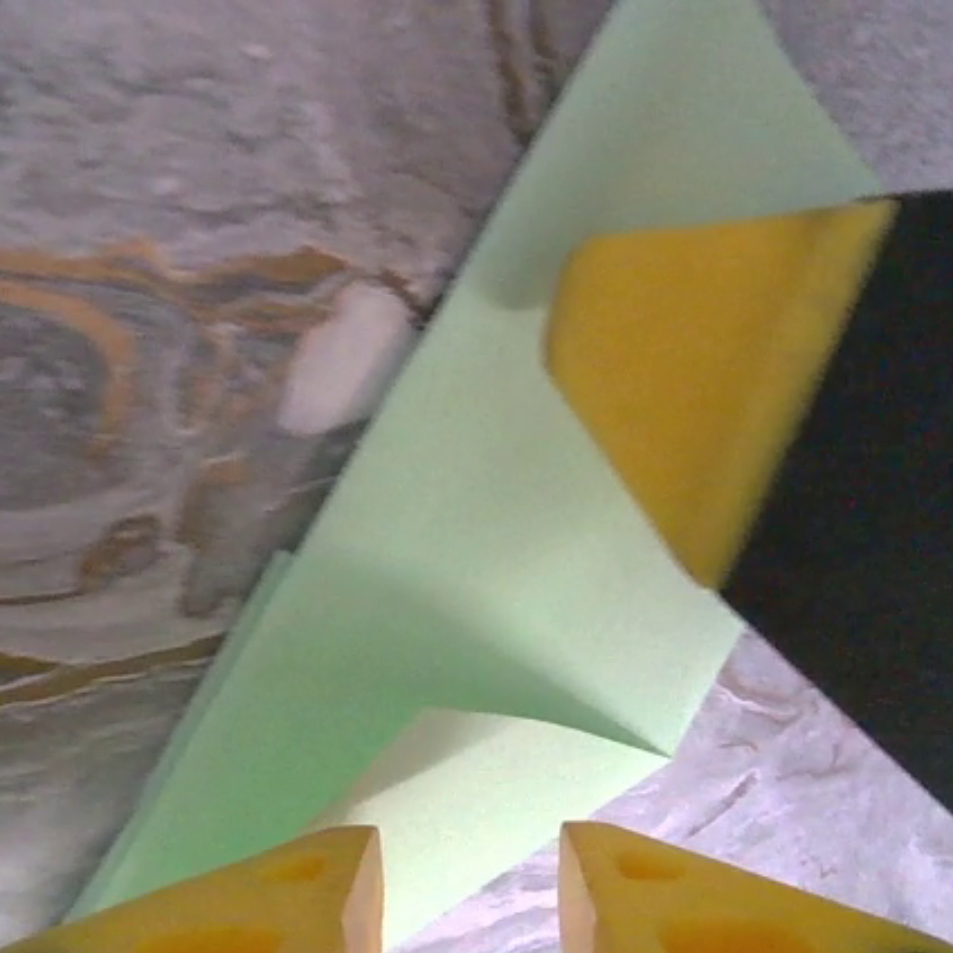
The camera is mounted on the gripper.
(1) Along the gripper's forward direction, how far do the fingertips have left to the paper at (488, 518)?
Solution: 0.044 m.
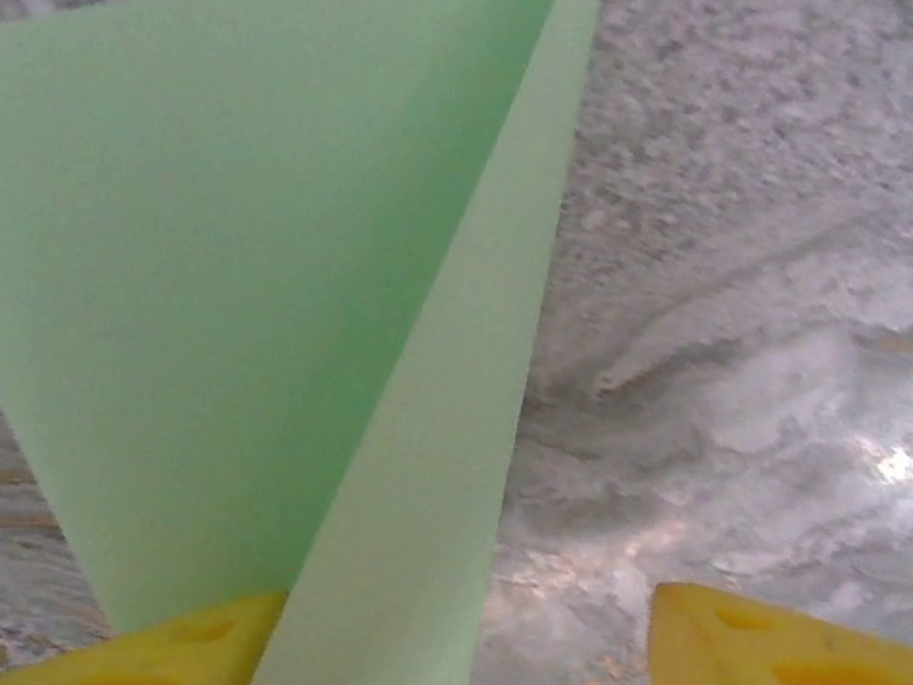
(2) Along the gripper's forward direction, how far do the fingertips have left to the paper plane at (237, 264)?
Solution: 0.024 m.
